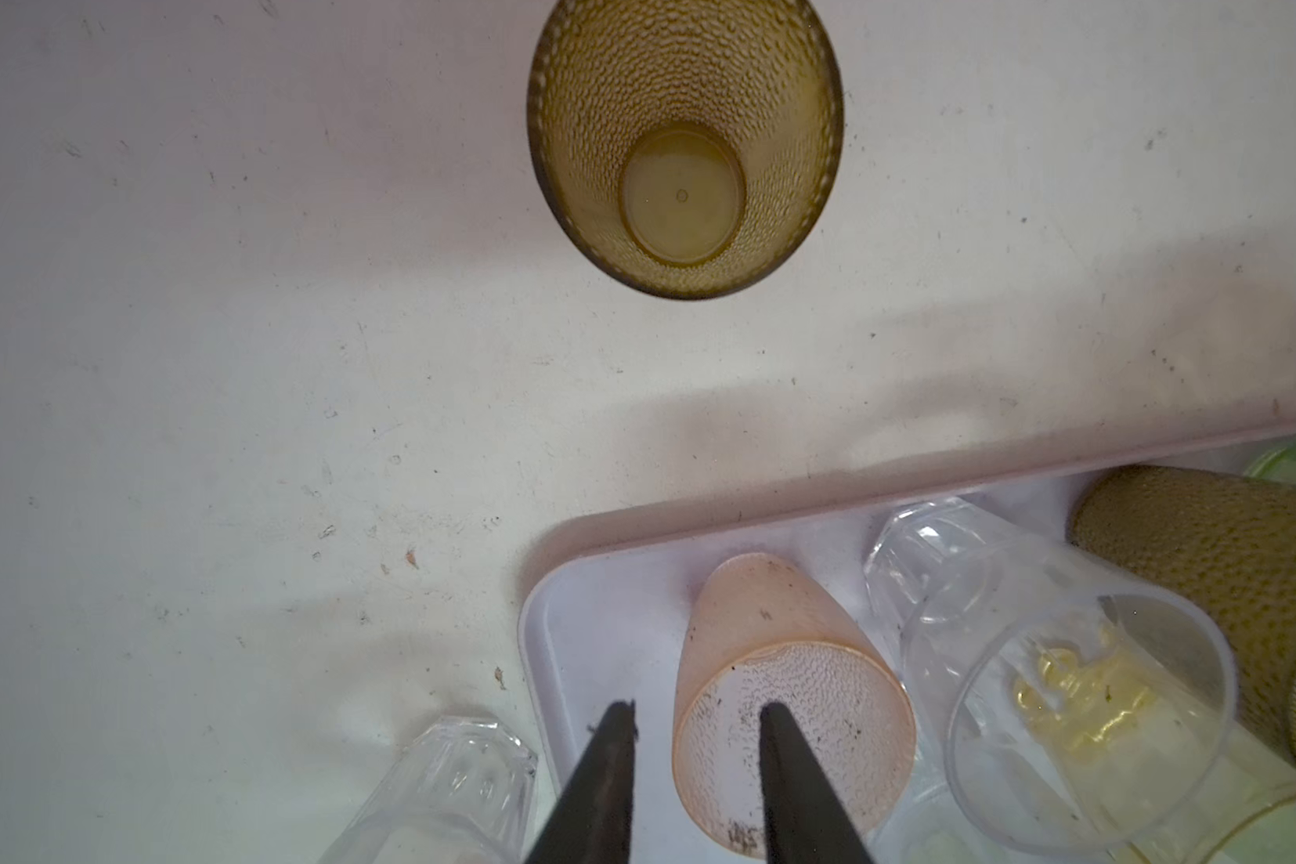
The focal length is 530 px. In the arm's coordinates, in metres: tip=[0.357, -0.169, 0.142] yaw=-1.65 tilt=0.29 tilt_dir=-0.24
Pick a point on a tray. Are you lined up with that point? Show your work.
Tray: at (606, 612)
Spot straight below the gripper: (675, 509)
Gap right in the picture: about -0.031 m
Gap up in the picture: about -0.043 m
Picture right, in the arm's axes = (cos(yaw), sin(yaw)) = (cos(-1.65), sin(-1.65)) = (-0.079, -0.997)
Picture up, in the arm's axes = (-sin(yaw), cos(yaw)) = (0.997, -0.079)
Move = gap right * picture right + gap up * picture up = -0.031 * (-0.079, -0.997) + (-0.043) * (0.997, -0.079) = (-0.040, 0.034) m
Goal = tip + move = (0.357, -0.169) + (-0.040, 0.034) = (0.317, -0.135) m
Distance to move = sqrt((-0.040)^2 + 0.034^2) = 0.052 m
Lined up (within 0.02 m)? 0.052 >= 0.02, so no
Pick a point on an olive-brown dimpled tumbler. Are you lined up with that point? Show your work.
Olive-brown dimpled tumbler: at (684, 109)
Spot straight below the gripper: (675, 509)
Gap right in the picture: about 0.003 m
Gap up in the picture: about 0.138 m
Picture right, in the arm's axes = (cos(yaw), sin(yaw)) = (cos(-1.65), sin(-1.65)) = (-0.079, -0.997)
Picture up, in the arm's axes = (-sin(yaw), cos(yaw)) = (0.997, -0.079)
Move = gap right * picture right + gap up * picture up = 0.003 * (-0.079, -0.997) + 0.138 * (0.997, -0.079) = (0.137, -0.014) m
Goal = tip + move = (0.357, -0.169) + (0.137, -0.014) = (0.494, -0.183) m
Distance to move = sqrt(0.137^2 + (-0.014)^2) = 0.138 m
Lined up (within 0.02 m)? 0.138 >= 0.02, so no
